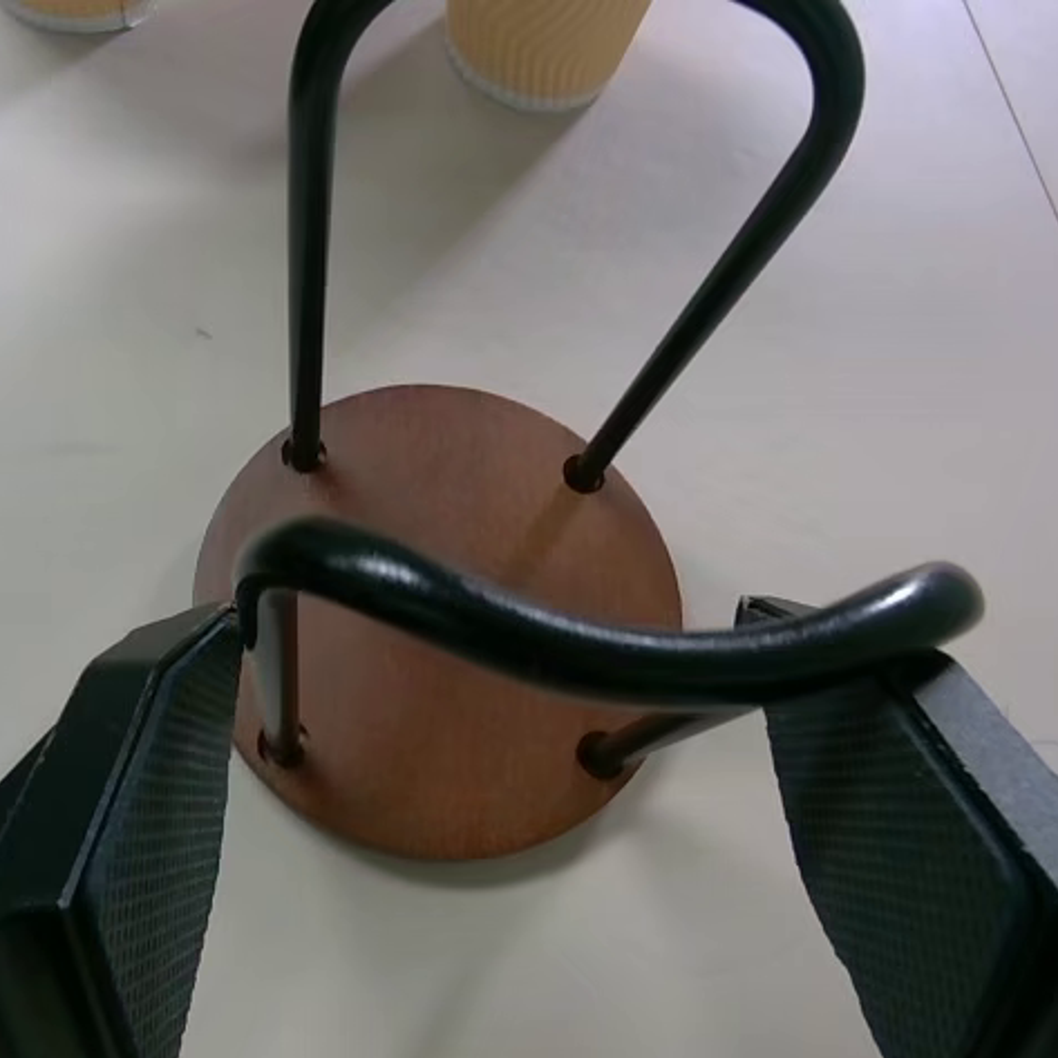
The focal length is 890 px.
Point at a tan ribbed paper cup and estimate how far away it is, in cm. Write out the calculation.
Position in the image: (535, 54)
Edges: (450, 55), (625, 55)
Apparent size = 625 − 450 = 175 px
True size ≈ 5.2 cm
Distance from the camera = focal length × true size ÷ apparent size = 890 × 5.2 ÷ 175 = 26.4 cm
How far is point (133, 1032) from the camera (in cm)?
6.4
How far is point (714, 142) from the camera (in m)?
0.28
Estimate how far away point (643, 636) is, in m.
0.07
